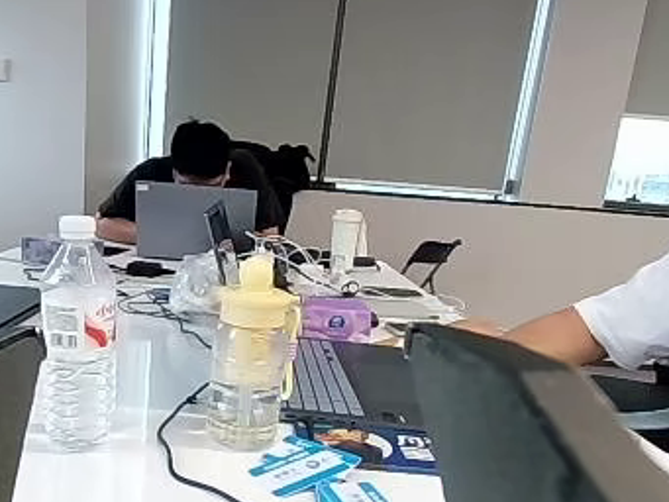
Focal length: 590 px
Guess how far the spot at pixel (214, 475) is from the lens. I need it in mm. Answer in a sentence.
The distance between the lens and the spot at pixel (214, 475) is 553 millimetres.

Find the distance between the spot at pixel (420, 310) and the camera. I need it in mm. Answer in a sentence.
The estimated depth of the spot at pixel (420, 310) from the camera is 1507 millimetres.

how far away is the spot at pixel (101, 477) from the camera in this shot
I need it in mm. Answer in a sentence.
Along the camera's viewing axis, the spot at pixel (101, 477) is 516 millimetres out.

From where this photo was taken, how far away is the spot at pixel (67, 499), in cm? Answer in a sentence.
The spot at pixel (67, 499) appears at a camera distance of 47.1 centimetres.

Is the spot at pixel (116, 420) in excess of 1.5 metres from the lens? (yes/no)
no

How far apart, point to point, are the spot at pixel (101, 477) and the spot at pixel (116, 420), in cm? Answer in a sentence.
The direct distance between the spot at pixel (101, 477) and the spot at pixel (116, 420) works out to 12.7 centimetres.

